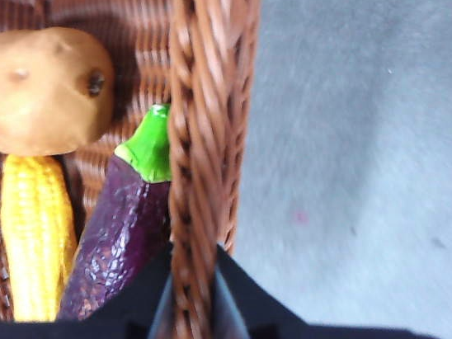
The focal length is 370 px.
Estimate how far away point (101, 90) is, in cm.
17.6
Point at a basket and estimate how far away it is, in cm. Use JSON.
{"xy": [180, 40], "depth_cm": 9.9}
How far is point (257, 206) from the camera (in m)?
0.29
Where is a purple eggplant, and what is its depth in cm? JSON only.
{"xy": [127, 230], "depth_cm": 14.4}
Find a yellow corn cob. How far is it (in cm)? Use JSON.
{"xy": [35, 207], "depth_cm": 20.7}
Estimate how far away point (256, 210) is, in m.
0.29
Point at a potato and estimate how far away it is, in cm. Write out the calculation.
Position in the image: (31, 91)
Edges: (27, 31), (37, 155)
Size in pixels = √((37 − 27)² + (155 − 31)²) = 124 px
Actual size ≈ 5.6 cm
Depth = focal length × actual size ÷ size in pixels = 370 × 5.6 ÷ 124 = 16.7 cm
